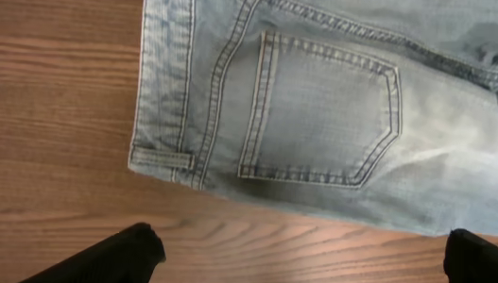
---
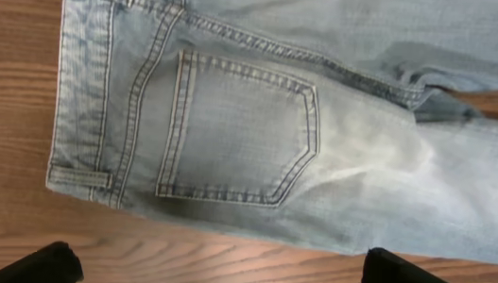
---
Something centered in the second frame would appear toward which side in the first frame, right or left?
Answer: Right.
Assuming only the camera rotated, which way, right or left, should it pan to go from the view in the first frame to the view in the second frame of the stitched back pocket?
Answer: Right.
